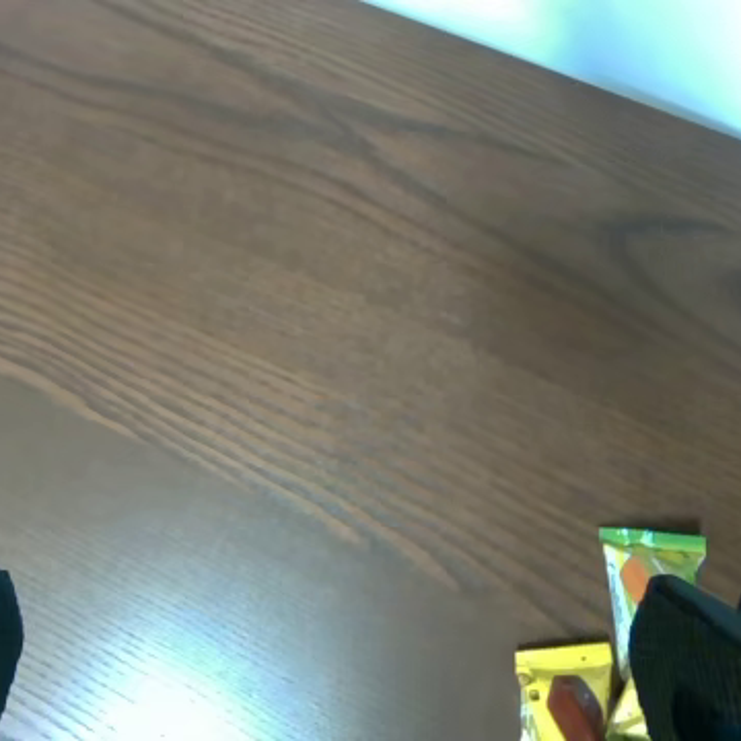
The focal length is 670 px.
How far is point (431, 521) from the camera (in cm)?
41.3
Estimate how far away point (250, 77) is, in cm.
48.1
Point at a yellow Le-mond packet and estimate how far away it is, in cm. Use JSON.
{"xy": [565, 676], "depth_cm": 37.7}
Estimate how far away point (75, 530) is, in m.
0.422
